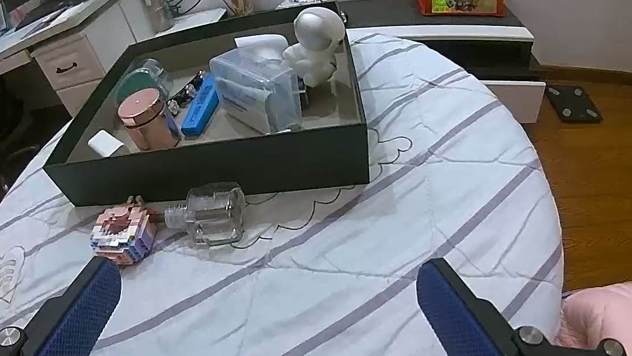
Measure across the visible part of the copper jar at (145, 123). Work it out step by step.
Real size: about 4.2 cm
Endpoints: (128, 132), (169, 111)
Size in the image = sqrt((169 - 128)^2 + (132 - 111)^2) = 46 px
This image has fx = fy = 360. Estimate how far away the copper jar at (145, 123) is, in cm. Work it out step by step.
Depth = focal length * real size / size in the image = 360 * 4.2 / 46 = 32.9 cm
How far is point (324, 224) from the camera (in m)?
0.23
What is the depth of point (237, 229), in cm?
24.3
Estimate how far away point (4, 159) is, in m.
1.69
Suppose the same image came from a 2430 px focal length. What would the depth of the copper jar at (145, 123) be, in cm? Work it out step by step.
Depth = focal length * real size / size in the image = 2430 * 4.2 / 46 = 221.9 cm
